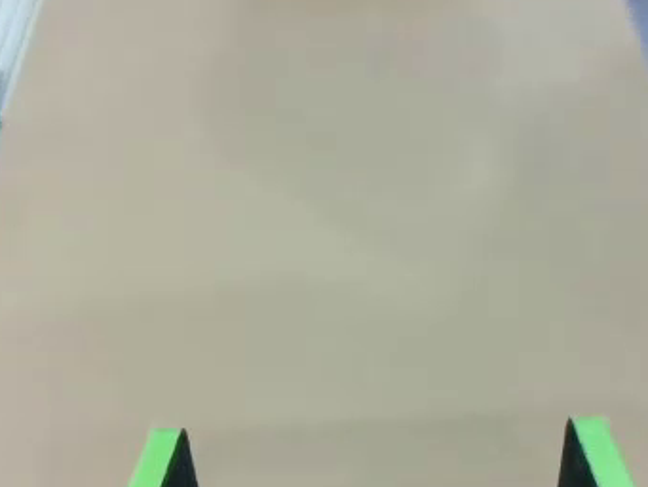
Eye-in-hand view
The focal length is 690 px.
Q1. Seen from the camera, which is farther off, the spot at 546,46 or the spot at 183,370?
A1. The spot at 546,46.

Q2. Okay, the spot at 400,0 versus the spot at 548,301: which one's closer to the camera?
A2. The spot at 548,301.

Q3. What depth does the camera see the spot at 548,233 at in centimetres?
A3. 49.9 cm.

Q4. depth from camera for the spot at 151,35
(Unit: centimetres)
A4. 62.6 cm.

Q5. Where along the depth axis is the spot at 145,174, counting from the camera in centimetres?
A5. 55.2 cm.

